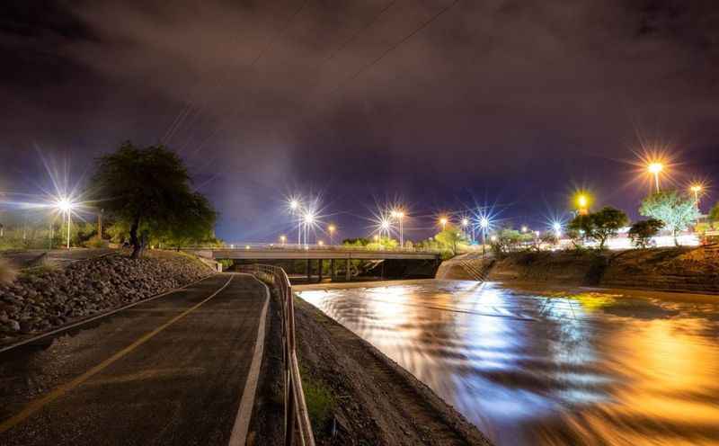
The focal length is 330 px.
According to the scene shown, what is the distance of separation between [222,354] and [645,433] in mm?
8997

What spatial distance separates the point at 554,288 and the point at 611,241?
2450 centimetres

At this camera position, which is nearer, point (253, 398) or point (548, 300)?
point (253, 398)

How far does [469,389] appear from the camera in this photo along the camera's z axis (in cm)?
903

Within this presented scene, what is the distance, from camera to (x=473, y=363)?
11328 mm

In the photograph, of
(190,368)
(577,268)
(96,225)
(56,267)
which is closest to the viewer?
(190,368)

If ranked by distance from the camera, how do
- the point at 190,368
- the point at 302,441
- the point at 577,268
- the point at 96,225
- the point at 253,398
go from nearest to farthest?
the point at 302,441
the point at 253,398
the point at 190,368
the point at 577,268
the point at 96,225

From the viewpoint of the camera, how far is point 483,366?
11.0m

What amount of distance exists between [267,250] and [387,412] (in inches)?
2249

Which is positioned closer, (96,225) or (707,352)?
(707,352)

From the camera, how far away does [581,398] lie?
8.31 meters

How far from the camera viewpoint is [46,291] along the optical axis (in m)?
11.9

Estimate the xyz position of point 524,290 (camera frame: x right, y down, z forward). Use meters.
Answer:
(17.93, 7.38, 36.28)

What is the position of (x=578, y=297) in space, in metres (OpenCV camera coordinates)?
(19.23, 6.51, 29.33)

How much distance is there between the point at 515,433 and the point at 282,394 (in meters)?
4.94

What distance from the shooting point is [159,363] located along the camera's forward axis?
6.71m

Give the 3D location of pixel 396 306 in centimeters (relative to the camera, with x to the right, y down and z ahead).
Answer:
(291, 648, 2600)

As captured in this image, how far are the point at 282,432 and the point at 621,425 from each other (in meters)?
7.24

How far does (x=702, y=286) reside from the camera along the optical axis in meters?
27.8

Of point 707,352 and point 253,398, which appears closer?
point 253,398

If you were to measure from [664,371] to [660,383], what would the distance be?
1383 mm

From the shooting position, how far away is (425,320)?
1942 cm

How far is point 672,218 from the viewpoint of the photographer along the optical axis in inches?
1608
